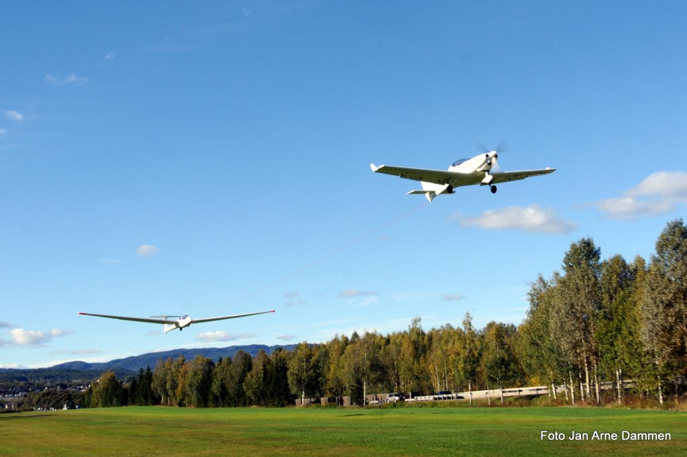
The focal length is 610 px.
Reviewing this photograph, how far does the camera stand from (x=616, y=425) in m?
33.3

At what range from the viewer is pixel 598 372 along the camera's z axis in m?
68.8

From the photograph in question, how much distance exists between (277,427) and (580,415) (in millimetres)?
23186

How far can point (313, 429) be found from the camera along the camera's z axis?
41531 millimetres

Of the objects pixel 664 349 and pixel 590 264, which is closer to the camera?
pixel 664 349

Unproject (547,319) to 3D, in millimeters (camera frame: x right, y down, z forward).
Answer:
(25749, 11538, 76688)

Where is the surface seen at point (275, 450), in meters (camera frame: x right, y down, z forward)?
(-3.10, 10.10, 27.59)

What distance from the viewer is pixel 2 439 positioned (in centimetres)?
4588

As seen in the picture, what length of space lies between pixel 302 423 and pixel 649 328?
3221cm

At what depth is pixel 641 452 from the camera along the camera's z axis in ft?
71.1

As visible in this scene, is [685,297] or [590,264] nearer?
[685,297]

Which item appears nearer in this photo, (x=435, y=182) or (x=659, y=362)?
(x=435, y=182)

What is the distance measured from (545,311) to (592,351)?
8.39 m

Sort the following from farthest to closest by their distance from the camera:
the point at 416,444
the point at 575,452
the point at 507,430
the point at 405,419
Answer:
the point at 405,419, the point at 507,430, the point at 416,444, the point at 575,452

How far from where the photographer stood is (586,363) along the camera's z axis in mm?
70750

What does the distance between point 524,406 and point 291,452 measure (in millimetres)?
54102

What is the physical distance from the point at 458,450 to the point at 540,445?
3.65 meters

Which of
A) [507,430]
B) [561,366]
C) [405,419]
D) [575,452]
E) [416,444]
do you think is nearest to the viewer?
[575,452]

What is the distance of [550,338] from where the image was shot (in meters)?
73.4

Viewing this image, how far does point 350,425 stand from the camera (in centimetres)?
4447

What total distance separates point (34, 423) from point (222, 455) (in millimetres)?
57097

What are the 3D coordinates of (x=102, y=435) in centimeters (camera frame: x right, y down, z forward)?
(-1749, 1503, 4397)

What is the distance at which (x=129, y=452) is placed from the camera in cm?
2923
